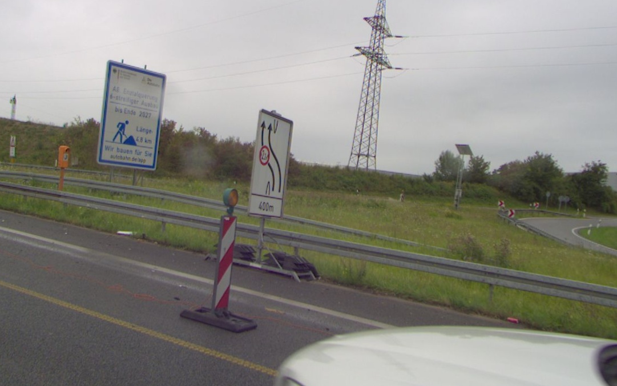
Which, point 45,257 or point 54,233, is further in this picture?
point 54,233

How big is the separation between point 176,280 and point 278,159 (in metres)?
5.67

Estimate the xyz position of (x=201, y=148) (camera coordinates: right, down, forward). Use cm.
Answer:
(-1295, -513, 6672)

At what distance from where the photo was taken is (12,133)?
6033 cm

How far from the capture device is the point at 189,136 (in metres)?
65.1

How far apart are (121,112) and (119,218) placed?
9.12 metres

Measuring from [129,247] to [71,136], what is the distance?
5593cm

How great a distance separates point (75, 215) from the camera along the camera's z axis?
1556cm

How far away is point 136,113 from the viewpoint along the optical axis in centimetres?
2382

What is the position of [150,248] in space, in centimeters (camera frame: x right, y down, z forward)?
(-348, 117, 1210)

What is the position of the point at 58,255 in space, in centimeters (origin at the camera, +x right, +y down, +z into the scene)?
(-428, 103, 926)

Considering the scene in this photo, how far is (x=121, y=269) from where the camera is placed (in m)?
8.85

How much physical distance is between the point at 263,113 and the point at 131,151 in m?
14.6

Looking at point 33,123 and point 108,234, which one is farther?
point 33,123

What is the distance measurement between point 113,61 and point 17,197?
370 inches

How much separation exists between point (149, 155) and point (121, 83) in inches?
130

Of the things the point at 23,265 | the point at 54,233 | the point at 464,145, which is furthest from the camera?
the point at 464,145

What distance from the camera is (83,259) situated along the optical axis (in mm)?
9262

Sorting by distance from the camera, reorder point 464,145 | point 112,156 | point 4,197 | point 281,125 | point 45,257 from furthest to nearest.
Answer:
point 464,145 → point 112,156 → point 4,197 → point 281,125 → point 45,257

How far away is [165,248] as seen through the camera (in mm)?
12458

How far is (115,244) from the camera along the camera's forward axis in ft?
39.3

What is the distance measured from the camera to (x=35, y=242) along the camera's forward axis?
10462 mm

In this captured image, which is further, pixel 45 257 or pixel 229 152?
pixel 229 152
